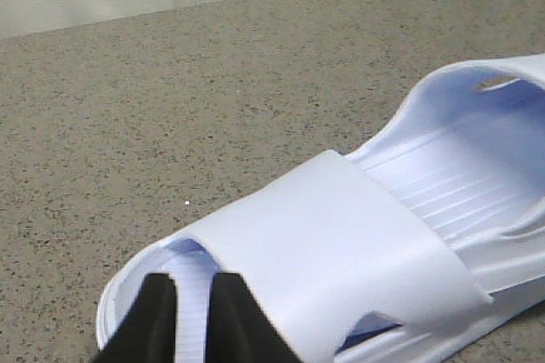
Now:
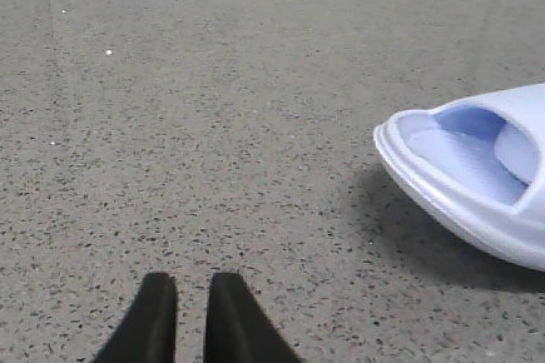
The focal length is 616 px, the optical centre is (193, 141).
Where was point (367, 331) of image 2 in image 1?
out of view
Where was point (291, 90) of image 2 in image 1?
[41, 199]
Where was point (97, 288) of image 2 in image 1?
out of view
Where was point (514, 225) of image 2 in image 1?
out of view
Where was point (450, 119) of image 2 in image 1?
[181, 249]
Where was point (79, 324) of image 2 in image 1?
out of view
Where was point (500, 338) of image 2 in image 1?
out of view
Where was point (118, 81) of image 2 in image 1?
out of view
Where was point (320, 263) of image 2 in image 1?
out of view
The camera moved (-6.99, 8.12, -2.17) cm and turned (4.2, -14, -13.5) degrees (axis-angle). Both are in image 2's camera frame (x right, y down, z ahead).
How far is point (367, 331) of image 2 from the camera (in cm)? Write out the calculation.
Same point in image 1: out of view, so can't triangulate
Depth ~ 21.0 cm
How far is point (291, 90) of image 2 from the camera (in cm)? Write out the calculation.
Same point in image 1: (41, 199)
Lens distortion: small
Without the rotation = (41, 199) rotated by (-4.2, 14, 13.5) degrees = (178, 223)
Parallax in y = 223 - 90 = 133 px
Pixels from centre = 223 - 141 = 82 px
Depth = (focal length * move down - pixels from centre * move ahead) / parallax = (616 * 8.12 - 82 * (-2.17)) / 133 = (5001.92 - (-177.94)) / 133 = 5179.86 / 133 = 38.9 cm
